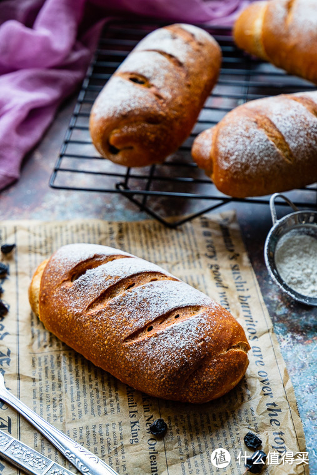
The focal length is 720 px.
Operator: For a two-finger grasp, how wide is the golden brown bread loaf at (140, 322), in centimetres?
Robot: 8.3
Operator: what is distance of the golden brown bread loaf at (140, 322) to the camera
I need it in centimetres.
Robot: 50.7
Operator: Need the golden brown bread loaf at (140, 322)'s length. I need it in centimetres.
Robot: 16.5
